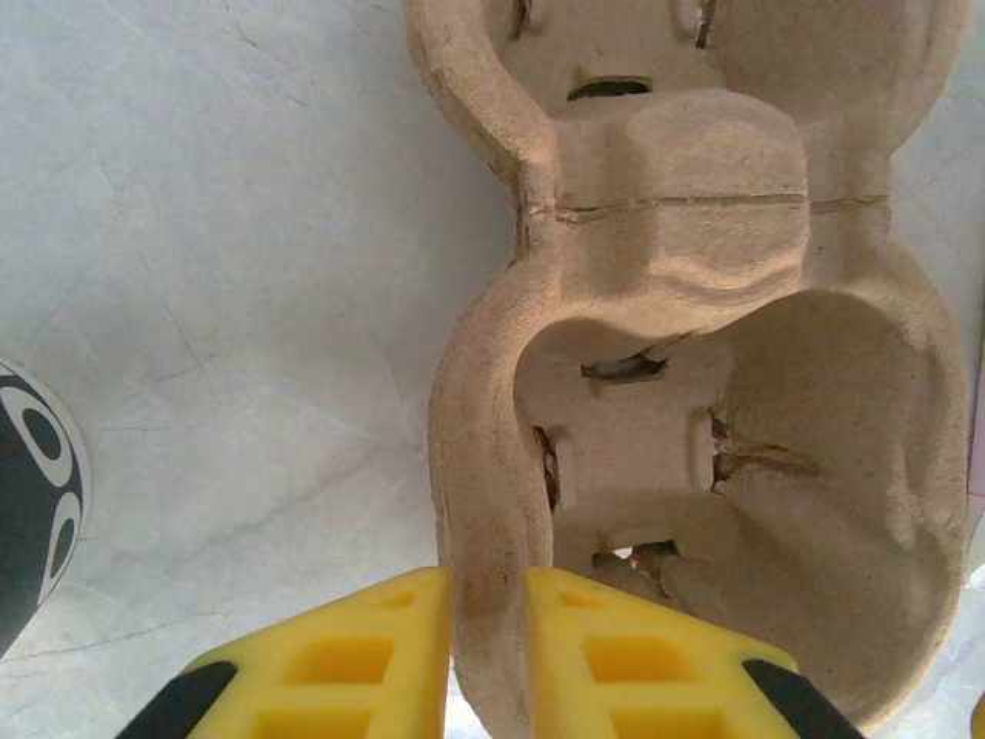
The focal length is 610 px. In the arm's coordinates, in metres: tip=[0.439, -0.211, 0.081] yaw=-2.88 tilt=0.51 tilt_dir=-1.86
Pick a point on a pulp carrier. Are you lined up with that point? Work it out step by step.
Pulp carrier: pixel (693, 385)
Going straight down, the gripper lands at: (486, 597)
Offset right in the image ~ 0.066 m
Offset up in the image ~ 0.030 m
Image right, in the arm's axes = (cos(yaw), sin(yaw)) = (cos(-2.88), sin(-2.88)) = (-0.966, -0.259)
Image up, in the arm's axes = (-sin(yaw), cos(yaw)) = (0.259, -0.966)
Move = offset right * image right + offset up * image up = 0.066 * (-0.966, -0.259) + 0.030 * (0.259, -0.966) = (-0.056, -0.046) m
New position = tip + move = (0.439, -0.211) + (-0.056, -0.046) = (0.383, -0.257) m
Distance to move = sqrt((-0.056)**2 + (-0.046)**2) = 0.072 m
Lined up (within 0.02 m)? 0.072 >= 0.02, so no
